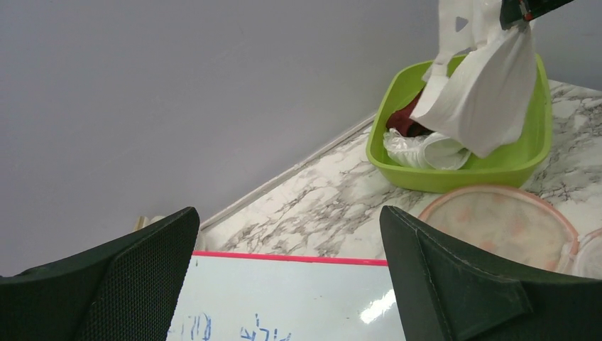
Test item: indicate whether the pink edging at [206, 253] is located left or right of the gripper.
left
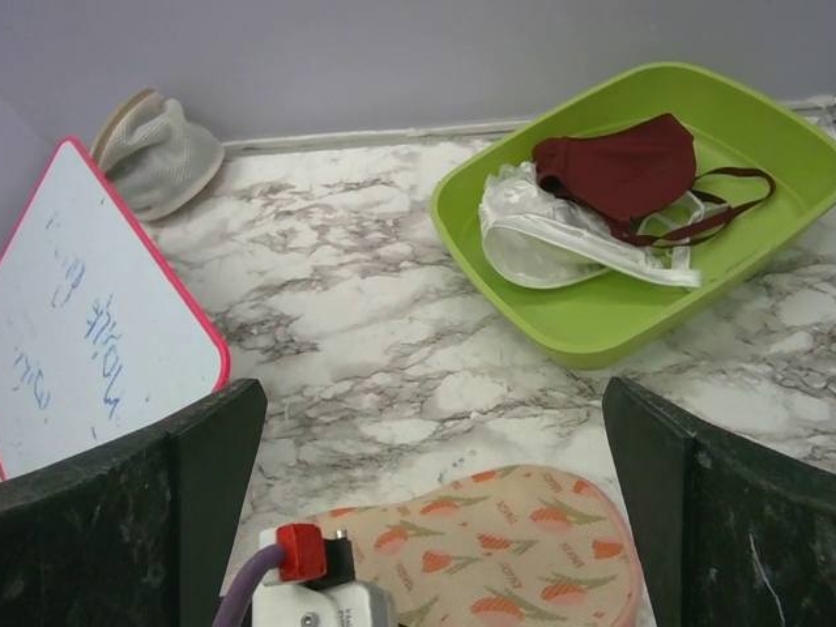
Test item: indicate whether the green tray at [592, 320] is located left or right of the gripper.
right
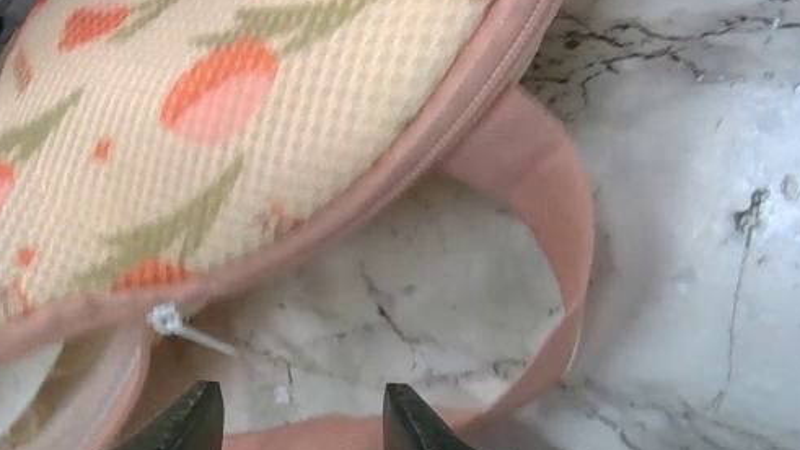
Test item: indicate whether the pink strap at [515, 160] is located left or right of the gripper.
right
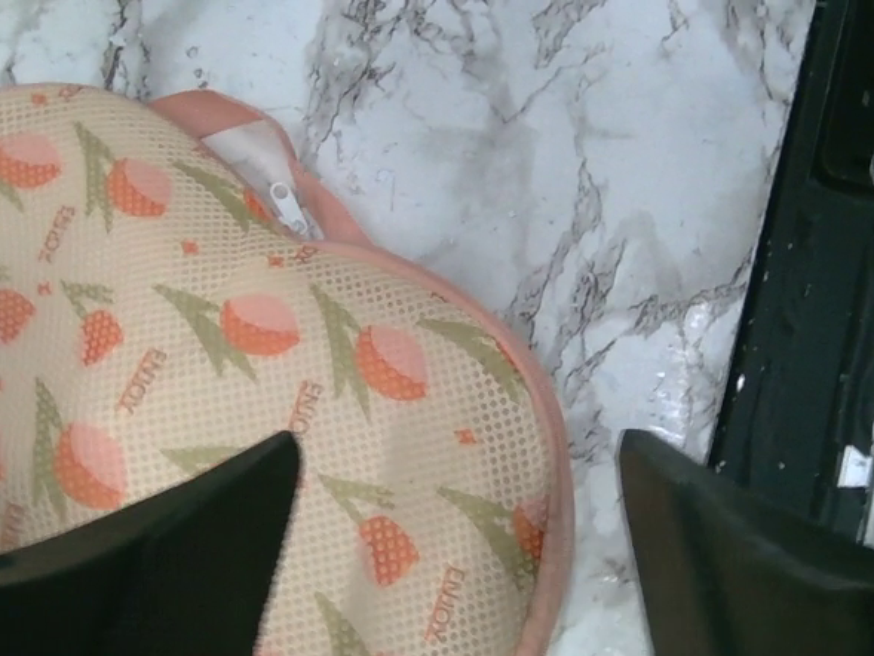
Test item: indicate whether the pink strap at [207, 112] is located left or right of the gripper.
left
